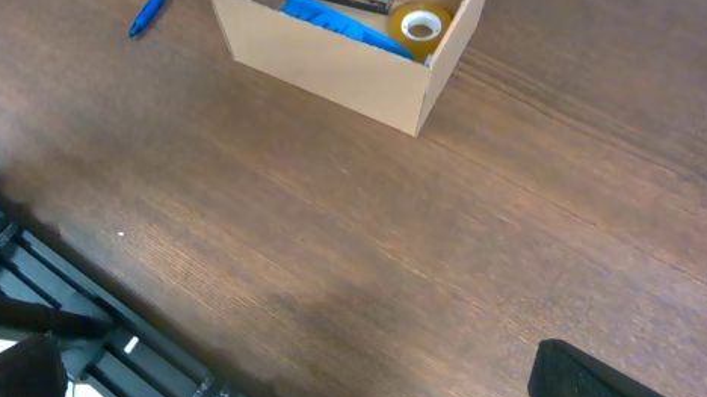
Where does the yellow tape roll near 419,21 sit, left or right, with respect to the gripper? Right
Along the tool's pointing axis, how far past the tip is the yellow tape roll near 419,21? 0.405 metres
